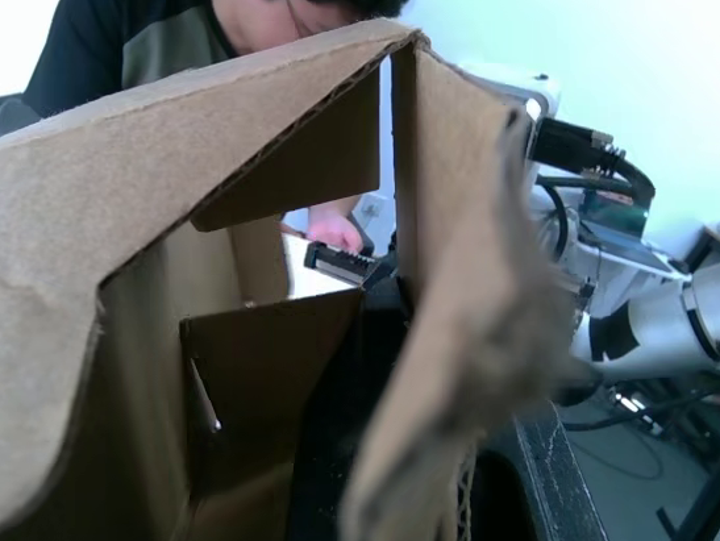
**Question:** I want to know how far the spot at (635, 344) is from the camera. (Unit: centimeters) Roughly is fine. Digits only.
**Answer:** 38

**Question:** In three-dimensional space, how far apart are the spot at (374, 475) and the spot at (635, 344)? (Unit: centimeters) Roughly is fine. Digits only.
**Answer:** 36

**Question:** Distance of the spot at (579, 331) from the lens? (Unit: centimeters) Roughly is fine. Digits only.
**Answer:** 41

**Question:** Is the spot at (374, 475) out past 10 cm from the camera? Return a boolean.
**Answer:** False

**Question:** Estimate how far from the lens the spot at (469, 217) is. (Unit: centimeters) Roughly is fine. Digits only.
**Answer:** 9

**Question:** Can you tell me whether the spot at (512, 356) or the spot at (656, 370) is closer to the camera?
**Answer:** spot at (512, 356)

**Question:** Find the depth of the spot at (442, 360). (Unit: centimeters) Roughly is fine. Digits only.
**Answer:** 9

